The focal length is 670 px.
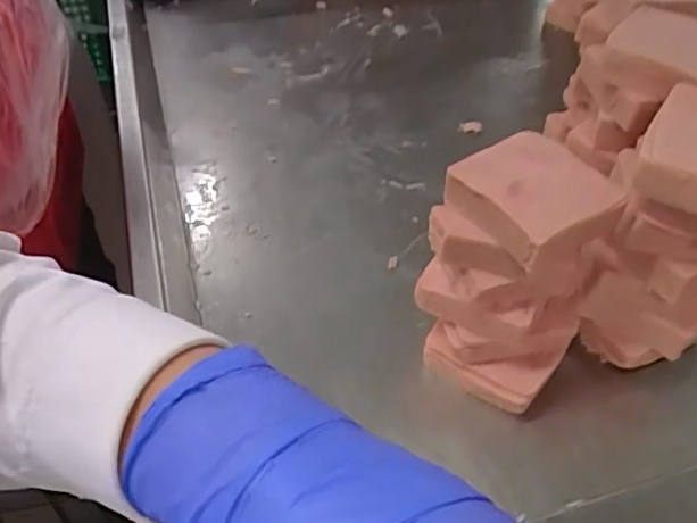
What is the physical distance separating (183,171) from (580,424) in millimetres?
485

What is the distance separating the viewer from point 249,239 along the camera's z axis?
66.6 centimetres

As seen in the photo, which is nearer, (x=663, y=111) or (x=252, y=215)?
(x=663, y=111)

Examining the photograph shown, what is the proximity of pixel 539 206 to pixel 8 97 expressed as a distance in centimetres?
43.8

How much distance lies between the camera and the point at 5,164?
0.526 m

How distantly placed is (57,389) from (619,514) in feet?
0.870

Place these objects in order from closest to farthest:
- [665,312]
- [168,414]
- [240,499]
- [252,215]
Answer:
1. [240,499]
2. [168,414]
3. [665,312]
4. [252,215]

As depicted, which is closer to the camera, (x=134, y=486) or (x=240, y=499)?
(x=240, y=499)

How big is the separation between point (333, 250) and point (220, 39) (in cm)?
47.2

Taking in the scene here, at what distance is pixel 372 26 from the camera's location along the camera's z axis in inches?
39.94

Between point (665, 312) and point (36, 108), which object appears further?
point (36, 108)

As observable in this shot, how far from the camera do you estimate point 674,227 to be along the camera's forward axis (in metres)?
0.458

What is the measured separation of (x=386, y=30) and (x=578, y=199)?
0.660 m

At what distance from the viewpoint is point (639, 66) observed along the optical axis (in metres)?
0.498

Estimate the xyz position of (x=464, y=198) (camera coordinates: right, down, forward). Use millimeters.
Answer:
(79, -43, 456)

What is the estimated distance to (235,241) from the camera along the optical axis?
2.191 feet

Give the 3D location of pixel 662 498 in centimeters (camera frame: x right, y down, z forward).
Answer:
(15.7, 11.8, 33.2)

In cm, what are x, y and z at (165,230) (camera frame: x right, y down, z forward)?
(-18.4, -3.1, 66.8)

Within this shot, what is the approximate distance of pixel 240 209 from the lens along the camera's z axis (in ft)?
2.327

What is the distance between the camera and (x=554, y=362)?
0.518 m

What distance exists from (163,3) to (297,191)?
0.549 meters

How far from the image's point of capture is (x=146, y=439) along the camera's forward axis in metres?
0.191

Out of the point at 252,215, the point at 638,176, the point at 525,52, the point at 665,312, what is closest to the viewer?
the point at 638,176
